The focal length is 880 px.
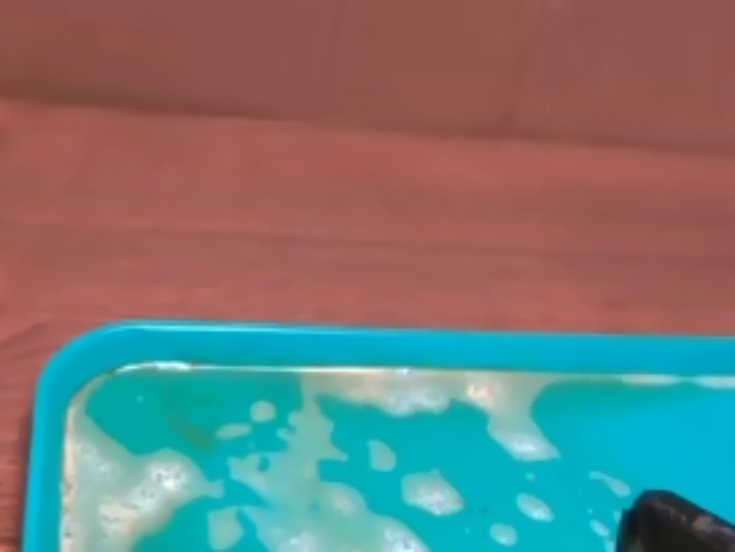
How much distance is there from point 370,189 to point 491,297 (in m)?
0.117

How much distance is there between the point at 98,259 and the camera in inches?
16.85

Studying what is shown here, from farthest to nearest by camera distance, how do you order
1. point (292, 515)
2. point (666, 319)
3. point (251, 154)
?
1. point (251, 154)
2. point (666, 319)
3. point (292, 515)

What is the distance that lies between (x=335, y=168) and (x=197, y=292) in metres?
0.177

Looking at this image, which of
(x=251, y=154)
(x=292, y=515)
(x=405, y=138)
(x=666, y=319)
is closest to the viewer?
(x=292, y=515)

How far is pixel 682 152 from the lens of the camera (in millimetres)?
716

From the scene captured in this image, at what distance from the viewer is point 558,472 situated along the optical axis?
1.218 ft

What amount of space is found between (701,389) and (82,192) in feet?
1.085

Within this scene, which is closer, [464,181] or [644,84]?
[464,181]

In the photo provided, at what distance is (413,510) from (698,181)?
42.3cm

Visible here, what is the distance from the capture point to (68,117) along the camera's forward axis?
1.841 ft

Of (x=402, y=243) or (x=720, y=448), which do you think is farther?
(x=402, y=243)

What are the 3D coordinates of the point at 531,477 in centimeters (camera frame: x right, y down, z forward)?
(6.1, 7.8, 36.4)

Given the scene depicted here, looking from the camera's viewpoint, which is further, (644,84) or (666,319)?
(644,84)

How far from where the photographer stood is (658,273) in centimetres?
53.9

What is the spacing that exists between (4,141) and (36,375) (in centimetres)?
22.6

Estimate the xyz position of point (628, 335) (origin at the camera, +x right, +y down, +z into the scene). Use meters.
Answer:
(0.127, 0.029, 0.474)

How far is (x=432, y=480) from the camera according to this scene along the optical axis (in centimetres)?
34.9

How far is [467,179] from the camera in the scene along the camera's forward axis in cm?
59.8

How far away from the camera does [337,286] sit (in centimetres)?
45.3

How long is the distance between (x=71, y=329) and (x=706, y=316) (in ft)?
1.095

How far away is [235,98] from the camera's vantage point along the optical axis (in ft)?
1.996

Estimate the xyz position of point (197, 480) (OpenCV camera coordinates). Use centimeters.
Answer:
(-6.2, 7.5, 31.9)
